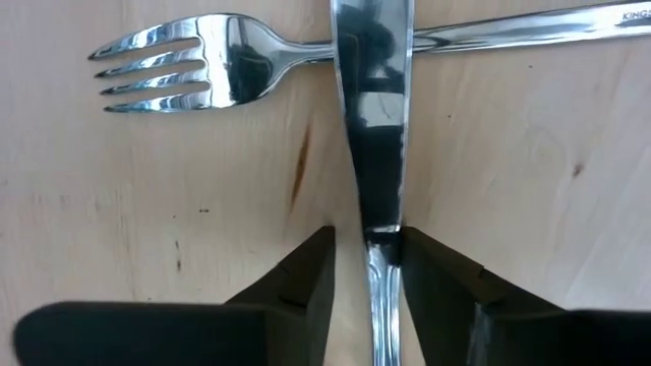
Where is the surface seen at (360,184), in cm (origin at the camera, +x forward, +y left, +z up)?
(9.5, -0.9, 0.1)

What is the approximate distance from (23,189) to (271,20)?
0.294 ft

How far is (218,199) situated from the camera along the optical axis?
0.335 ft

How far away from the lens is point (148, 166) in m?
0.10

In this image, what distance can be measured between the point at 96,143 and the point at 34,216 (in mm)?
33

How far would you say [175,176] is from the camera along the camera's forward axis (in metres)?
0.10

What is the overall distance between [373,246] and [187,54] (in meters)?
0.07

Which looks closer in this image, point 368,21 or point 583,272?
point 368,21

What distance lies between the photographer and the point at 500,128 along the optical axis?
100 mm

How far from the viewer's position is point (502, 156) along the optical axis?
0.336 ft

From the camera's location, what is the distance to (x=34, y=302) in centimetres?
11.1

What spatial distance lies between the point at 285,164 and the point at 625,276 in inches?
5.11

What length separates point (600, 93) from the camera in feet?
0.32

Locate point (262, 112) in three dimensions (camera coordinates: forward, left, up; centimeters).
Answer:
(9.4, 1.9, 2.1)

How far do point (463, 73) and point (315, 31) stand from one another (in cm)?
4.4

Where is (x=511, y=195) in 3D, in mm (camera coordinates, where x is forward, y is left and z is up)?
(107, -60, -3)

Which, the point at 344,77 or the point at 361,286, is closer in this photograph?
the point at 344,77

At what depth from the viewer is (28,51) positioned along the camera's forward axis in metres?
0.09

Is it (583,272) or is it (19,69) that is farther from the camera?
(583,272)

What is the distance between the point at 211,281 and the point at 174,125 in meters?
0.05

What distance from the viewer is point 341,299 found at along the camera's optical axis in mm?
115
